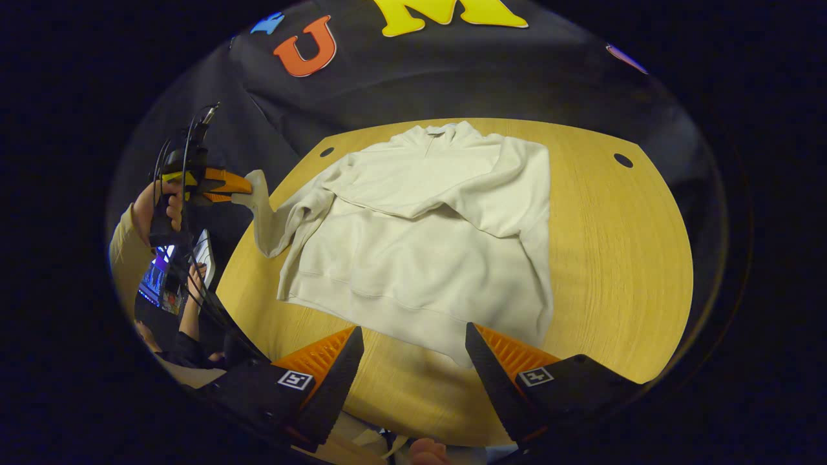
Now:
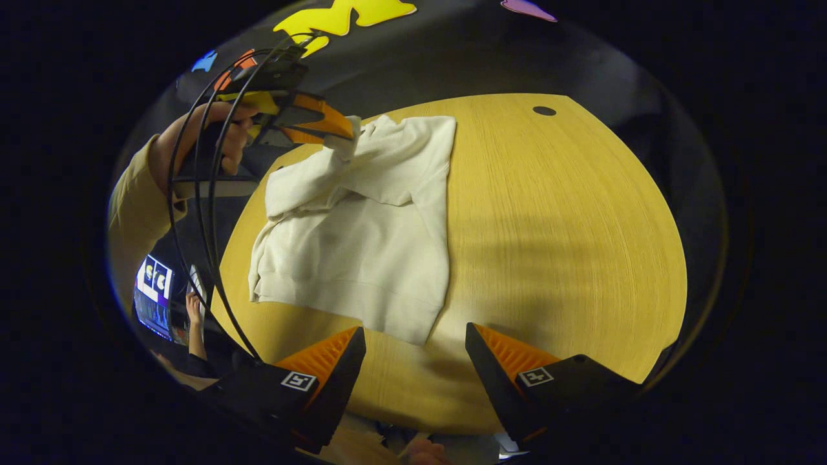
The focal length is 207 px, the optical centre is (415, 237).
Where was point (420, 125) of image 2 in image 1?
[520, 149]
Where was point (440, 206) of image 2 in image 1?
[546, 250]
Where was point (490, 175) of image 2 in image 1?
[584, 224]
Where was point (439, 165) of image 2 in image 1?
[544, 202]
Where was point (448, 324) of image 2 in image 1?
hidden
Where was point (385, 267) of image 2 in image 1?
[484, 305]
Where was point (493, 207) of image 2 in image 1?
[586, 260]
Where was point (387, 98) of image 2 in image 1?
[471, 104]
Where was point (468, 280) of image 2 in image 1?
[556, 328]
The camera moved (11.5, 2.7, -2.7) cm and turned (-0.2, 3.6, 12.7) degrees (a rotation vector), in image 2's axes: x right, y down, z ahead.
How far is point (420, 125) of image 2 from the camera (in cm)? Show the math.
Match in image 1: (520, 149)
Lens distortion: too large to triangulate
Depth ≈ 34.1 cm
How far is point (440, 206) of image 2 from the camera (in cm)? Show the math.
Match in image 1: (546, 250)
Lens distortion: too large to triangulate
Depth ≈ 25.6 cm
